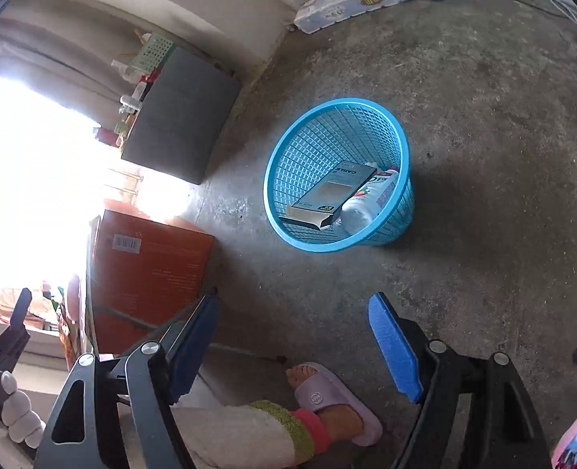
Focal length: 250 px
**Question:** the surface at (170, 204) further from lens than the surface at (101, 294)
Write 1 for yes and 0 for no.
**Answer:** 1

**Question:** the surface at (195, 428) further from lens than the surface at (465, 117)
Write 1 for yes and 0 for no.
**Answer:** 0

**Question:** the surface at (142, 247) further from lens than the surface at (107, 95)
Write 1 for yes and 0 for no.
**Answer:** 0

